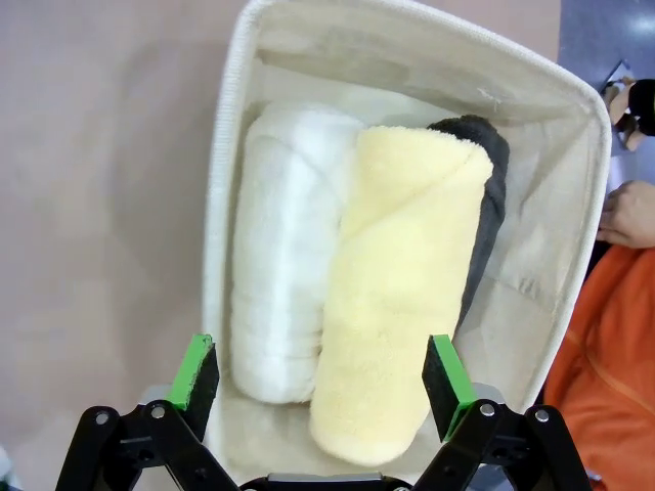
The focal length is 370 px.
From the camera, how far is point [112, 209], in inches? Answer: Point [112, 209] sits about 10.5 in away.
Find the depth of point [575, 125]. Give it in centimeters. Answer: About 19.5 cm.
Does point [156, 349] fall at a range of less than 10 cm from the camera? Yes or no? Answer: No.
